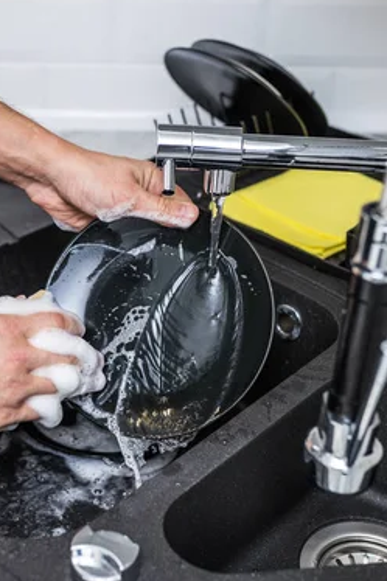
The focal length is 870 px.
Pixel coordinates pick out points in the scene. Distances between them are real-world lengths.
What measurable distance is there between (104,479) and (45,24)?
0.60 metres

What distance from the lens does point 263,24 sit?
1.14m

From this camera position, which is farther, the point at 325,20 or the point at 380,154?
the point at 325,20

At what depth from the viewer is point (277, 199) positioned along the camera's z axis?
994 millimetres

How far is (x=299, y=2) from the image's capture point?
44.4 inches

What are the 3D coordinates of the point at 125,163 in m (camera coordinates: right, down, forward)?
(-0.06, -0.12, 0.82)

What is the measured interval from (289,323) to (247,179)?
0.24 metres

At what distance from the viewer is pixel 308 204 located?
3.24 feet

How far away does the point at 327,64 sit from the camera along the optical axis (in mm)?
1180

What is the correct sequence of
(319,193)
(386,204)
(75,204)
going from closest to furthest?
(386,204), (75,204), (319,193)

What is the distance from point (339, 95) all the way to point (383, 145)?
0.55 metres

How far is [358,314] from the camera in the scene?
1.48ft

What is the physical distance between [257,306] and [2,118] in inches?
11.7

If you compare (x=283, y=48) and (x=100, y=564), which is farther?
(x=283, y=48)

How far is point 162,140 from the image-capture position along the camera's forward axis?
0.64 metres

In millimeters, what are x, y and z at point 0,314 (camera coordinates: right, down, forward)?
(-157, 20, 703)

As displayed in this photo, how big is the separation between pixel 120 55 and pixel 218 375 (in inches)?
20.3

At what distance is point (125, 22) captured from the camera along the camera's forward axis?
1.11 metres

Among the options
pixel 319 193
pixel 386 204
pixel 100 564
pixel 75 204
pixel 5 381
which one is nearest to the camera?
pixel 386 204

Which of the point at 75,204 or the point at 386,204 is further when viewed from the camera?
the point at 75,204

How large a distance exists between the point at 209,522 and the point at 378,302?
0.29m

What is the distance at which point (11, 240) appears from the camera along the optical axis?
920 mm

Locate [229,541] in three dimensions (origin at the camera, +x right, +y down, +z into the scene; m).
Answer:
(0.03, 0.20, 0.71)
